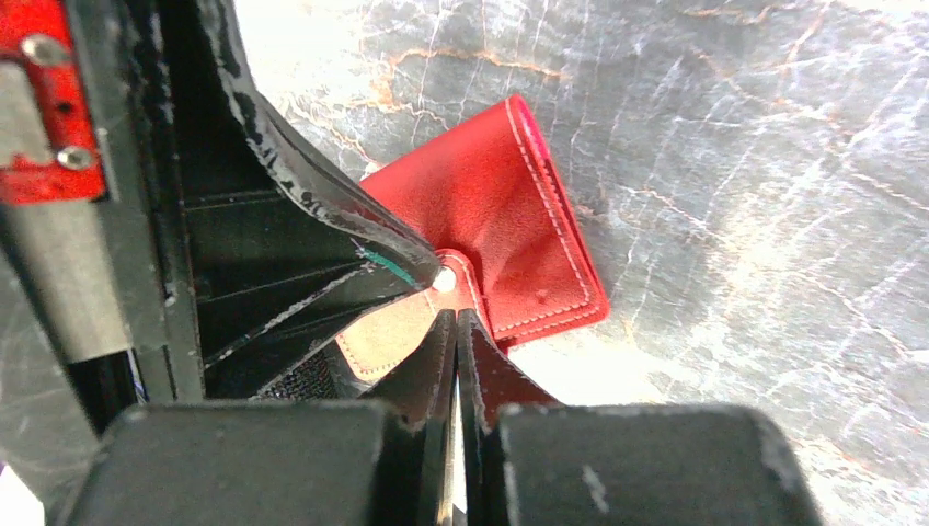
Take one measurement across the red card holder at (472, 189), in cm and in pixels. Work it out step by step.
Real span: about 7.5 cm
Opposite edges: (439, 137), (547, 335)
Span in pixels = sqrt((547 - 439)^2 + (335 - 137)^2) = 226 px
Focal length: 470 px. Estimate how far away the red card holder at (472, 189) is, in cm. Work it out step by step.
Distance from the camera = focal length * real span / span in pixels = 470 * 7.5 / 226 = 15.6 cm
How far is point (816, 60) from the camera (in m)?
0.124
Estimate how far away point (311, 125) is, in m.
0.195
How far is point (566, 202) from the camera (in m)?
0.155
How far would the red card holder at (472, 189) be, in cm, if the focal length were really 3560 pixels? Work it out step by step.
Distance from the camera = focal length * real span / span in pixels = 3560 * 7.5 / 226 = 118.1 cm
